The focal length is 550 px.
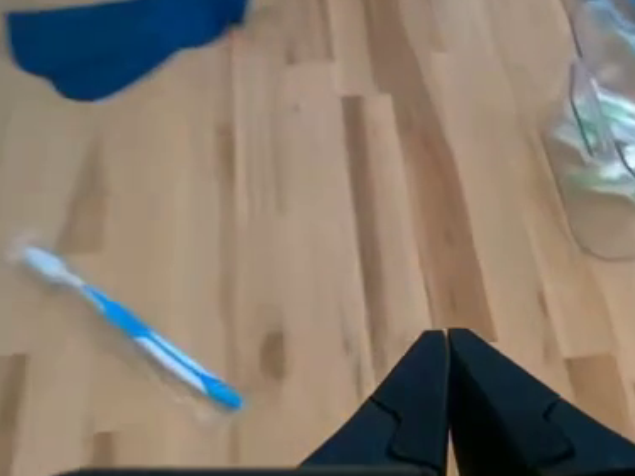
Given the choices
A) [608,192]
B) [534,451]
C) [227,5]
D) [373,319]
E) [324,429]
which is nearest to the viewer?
[534,451]

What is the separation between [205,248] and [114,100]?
0.165 m

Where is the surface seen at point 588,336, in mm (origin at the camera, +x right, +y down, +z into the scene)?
(192, 70, 363)

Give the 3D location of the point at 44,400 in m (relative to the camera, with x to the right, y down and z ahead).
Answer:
(-0.168, 0.102, 0.367)

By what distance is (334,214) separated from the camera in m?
0.422

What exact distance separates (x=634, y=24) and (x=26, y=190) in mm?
551

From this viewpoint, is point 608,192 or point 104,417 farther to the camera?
point 608,192

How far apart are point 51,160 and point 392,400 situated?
447 millimetres

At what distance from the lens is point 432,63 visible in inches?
19.43

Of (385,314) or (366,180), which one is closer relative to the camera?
(385,314)

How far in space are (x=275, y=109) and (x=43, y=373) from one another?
0.259 m

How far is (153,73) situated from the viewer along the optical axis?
498 millimetres

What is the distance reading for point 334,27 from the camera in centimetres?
52.0

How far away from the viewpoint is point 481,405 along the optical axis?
0.071 metres

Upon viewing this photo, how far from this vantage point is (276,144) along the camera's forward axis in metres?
0.456

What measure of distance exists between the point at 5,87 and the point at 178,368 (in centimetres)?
29.5

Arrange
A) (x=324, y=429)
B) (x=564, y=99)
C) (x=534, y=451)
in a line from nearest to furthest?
(x=534, y=451) < (x=324, y=429) < (x=564, y=99)

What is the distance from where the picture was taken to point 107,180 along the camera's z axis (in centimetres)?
44.6

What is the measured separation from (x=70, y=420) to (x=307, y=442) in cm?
14.6

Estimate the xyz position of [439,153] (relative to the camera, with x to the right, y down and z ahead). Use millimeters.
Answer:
(102, -70, 445)

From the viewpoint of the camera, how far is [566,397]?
1.130 ft

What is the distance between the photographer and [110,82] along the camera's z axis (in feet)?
1.609

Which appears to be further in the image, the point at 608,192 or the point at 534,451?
the point at 608,192
